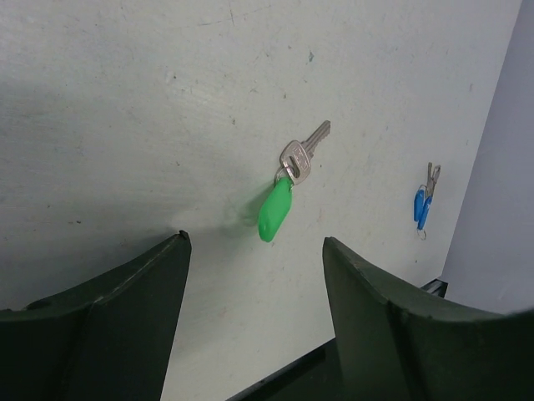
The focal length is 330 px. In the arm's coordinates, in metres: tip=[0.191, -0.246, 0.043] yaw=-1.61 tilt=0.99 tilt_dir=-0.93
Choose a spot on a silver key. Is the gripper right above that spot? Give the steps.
Silver key: at (295, 158)
Going straight down, the gripper lands at: (214, 226)
Gap right in the image ≈ 0.062 m
Gap up in the image ≈ 0.026 m
Image right, in the arm's axes = (cos(yaw), sin(yaw)) = (cos(-1.61), sin(-1.61)) = (-0.039, -0.999)
Image up, in the arm's axes = (-sin(yaw), cos(yaw)) = (0.999, -0.039)
Move = gap right × image right + gap up × image up = 0.062 × (-0.039, -0.999) + 0.026 × (0.999, -0.039) = (0.024, -0.063) m
Target = tip + move = (0.191, -0.246) + (0.024, -0.063) = (0.215, -0.309) m
Length of the move = √(0.024² + (-0.063)²) = 0.067 m
Lined up (within 0.02 m)? 0.067 ≥ 0.02, so no
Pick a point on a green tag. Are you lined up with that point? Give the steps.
Green tag: at (277, 205)
Going straight down, the gripper lands at: (214, 226)
Gap right in the image ≈ 0.037 m
Gap up in the image ≈ 0.004 m
Image right, in the arm's axes = (cos(yaw), sin(yaw)) = (cos(-1.61), sin(-1.61)) = (-0.039, -0.999)
Image up, in the arm's axes = (-sin(yaw), cos(yaw)) = (0.999, -0.039)
Move = gap right × image right + gap up × image up = 0.037 × (-0.039, -0.999) + 0.004 × (0.999, -0.039) = (0.003, -0.037) m
Target = tip + move = (0.191, -0.246) + (0.003, -0.037) = (0.194, -0.283) m
Length of the move = √(0.003² + (-0.037)²) = 0.037 m
Lined up (within 0.02 m)? 0.037 ≥ 0.02, so no
